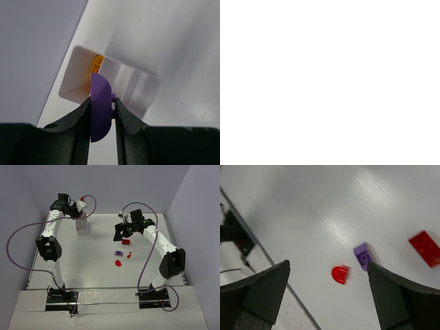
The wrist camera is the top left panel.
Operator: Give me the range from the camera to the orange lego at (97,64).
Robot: 11.7 inches
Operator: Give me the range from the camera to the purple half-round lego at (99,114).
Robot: 5.0 inches
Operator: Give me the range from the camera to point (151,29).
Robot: 12.1 inches
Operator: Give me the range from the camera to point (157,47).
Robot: 12.1 inches
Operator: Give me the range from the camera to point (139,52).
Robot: 12.6 inches
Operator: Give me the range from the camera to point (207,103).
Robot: 11.1 inches
